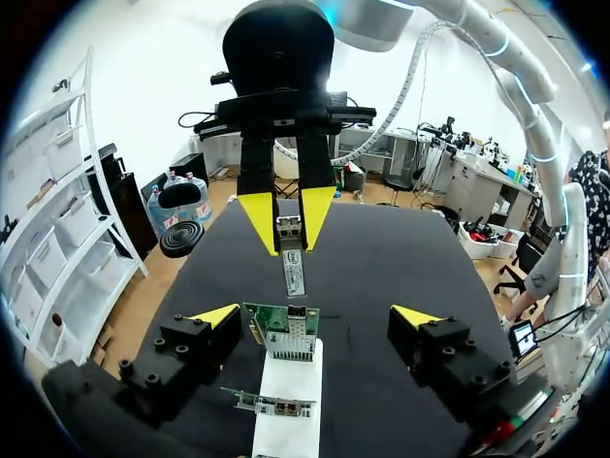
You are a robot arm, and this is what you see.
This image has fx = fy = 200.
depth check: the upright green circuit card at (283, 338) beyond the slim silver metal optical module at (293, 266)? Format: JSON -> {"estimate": true}
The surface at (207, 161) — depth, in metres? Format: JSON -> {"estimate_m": 2.680}
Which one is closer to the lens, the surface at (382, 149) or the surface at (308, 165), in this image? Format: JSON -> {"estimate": "surface at (308, 165)"}
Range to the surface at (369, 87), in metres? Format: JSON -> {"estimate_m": 2.137}
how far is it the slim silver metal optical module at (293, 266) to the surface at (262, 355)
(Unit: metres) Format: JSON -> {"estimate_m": 0.213}
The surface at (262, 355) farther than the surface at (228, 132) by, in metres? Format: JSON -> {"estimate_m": 0.115}
